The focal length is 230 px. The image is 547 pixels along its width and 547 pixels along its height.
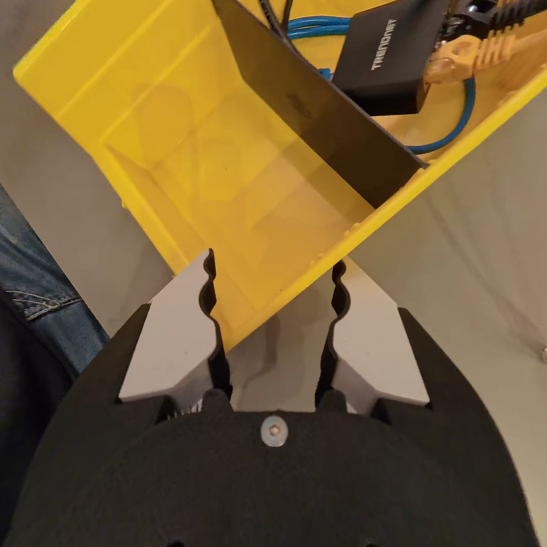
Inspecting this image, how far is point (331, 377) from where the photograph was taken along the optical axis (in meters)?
0.07

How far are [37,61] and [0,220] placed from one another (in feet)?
0.79

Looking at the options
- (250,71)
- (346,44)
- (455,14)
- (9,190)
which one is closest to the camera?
(455,14)

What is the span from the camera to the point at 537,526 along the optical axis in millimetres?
147

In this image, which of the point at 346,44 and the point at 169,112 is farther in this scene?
the point at 169,112

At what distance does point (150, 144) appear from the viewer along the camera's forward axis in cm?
20.9

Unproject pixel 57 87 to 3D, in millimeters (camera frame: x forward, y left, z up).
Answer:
(150, 142, 122)

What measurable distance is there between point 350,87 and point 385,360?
0.548 ft

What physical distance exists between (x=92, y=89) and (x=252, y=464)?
237 mm

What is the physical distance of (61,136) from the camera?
265 mm

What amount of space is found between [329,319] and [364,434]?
140mm

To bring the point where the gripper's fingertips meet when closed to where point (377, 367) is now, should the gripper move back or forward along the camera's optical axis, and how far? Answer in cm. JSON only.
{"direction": "back", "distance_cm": 8.5}

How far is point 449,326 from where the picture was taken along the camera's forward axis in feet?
0.56

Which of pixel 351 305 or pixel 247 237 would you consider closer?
pixel 351 305

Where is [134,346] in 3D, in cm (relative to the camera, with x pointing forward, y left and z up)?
(7.2, 4.4, -2.3)

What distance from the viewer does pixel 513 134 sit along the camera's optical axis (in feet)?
0.57

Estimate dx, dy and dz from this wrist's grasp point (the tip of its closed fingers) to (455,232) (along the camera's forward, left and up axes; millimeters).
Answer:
(22, -139, 16)

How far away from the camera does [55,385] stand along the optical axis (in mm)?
219

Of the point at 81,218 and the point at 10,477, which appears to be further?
the point at 81,218

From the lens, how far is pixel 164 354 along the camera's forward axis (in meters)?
0.07

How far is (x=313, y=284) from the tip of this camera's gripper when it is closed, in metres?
0.06

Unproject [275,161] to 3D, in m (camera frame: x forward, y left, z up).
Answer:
(0.204, -0.002, 0.100)

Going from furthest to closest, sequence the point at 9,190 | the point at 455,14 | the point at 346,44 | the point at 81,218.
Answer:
the point at 9,190 > the point at 81,218 > the point at 346,44 > the point at 455,14

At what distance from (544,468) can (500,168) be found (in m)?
0.21

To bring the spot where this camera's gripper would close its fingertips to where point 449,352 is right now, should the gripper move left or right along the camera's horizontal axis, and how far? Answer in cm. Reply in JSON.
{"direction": "right", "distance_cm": 12.8}

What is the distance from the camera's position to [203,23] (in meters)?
0.17

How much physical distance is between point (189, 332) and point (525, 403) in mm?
224
